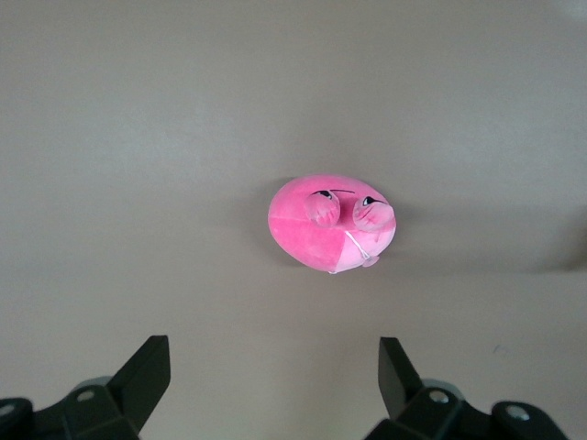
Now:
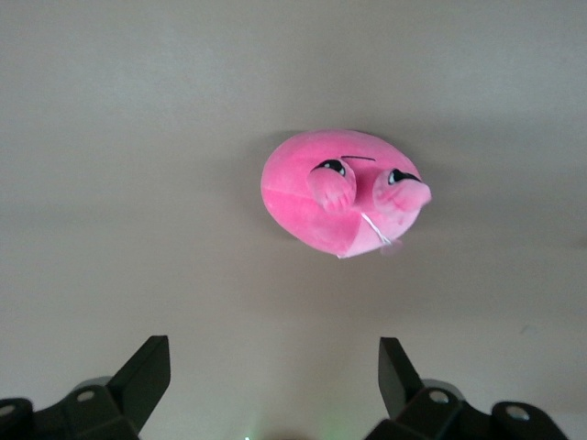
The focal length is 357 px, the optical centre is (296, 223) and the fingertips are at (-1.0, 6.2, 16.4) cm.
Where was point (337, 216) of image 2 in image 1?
[327, 234]
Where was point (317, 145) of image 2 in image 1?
[312, 182]
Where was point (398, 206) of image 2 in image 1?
[370, 220]
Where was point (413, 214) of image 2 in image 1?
[386, 234]
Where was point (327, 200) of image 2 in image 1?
[318, 215]
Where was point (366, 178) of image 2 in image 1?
[348, 205]
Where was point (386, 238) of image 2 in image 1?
[366, 254]
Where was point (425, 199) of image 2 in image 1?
[390, 216]
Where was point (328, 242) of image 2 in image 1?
[321, 258]
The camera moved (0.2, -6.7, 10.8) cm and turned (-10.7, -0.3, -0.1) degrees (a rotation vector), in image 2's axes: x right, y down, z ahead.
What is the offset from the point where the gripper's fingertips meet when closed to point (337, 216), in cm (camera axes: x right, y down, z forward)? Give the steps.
Same point in image 1: (327, 234)
Lens distortion: small
Corrected for the turn = (327, 234) rotated by (10.7, 0.3, 0.1) degrees = (329, 167)
Parallax in y = 167 - 216 = -49 px
Pixels from centre = 167 - 223 = -56 px
Depth = (focal length * move down - pixels from centre * move ahead) / parallax = (357 * (-6.7) - (-56) * 10.8) / (-49) = (-2391.9 - (-604.8)) / (-49) = -1787.1 / (-49) = 36.5 cm
Right of the camera = (x - centre x) * depth / focal length = (337 - 296) * 36.5 / 357 = 4.2 cm
Down from the camera = (y - centre y) * depth / focal length = (216 - 223) * 36.5 / 357 = -0.7 cm
Offset = (right, down, depth) - fingertips = (4.2, -0.7, 36.5) - (-1.0, 6.2, 16.4) = (5.2, -6.9, 20.1) cm
Would the fingertips close on that exact spot? no
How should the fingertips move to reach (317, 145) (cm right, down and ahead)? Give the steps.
Same point in image 1: (312, 182)
Lens distortion: small
Corrected for the turn = (312, 182) rotated by (10.7, 0.3, 0.1) degrees = (315, 112)
Parallax in y = 112 - 145 = -33 px
Pixels from centre = 112 - 223 = -111 px
Depth = (focal length * move down - pixels from centre * move ahead) / parallax = (357 * (-6.7) - (-111) * 10.8) / (-33) = (-2391.9 - (-1198.8)) / (-33) = -1193.1 / (-33) = 36.2 cm
Right of the camera = (x - centre x) * depth / focal length = (317 - 296) * 36.2 / 357 = 2.1 cm
Down from the camera = (y - centre y) * depth / focal length = (145 - 223) * 36.2 / 357 = -7.9 cm
Offset = (right, down, depth) - fingertips = (2.1, -7.9, 36.2) - (-1.0, 6.2, 16.4) = (3.1, -14.1, 19.8) cm
Would the fingertips close on that exact spot? no
